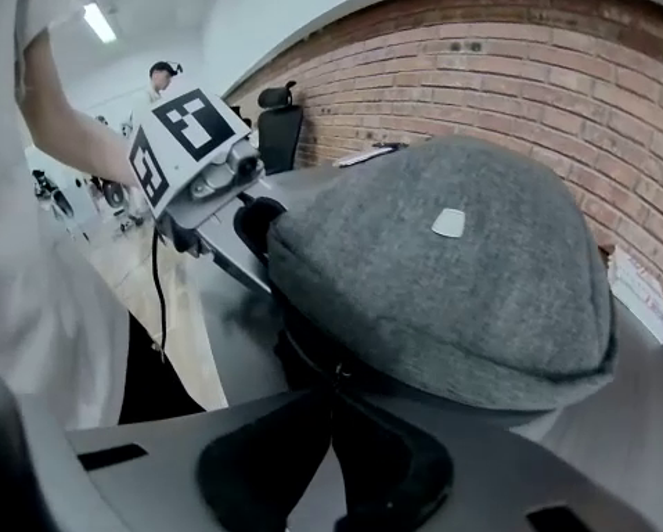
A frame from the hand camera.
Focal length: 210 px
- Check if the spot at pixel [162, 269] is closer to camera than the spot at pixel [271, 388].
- No.
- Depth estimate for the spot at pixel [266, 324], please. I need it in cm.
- 19.8 cm.
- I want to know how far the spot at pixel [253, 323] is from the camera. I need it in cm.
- 20.0 cm.
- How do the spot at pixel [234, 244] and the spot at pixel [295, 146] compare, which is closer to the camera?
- The spot at pixel [234, 244].
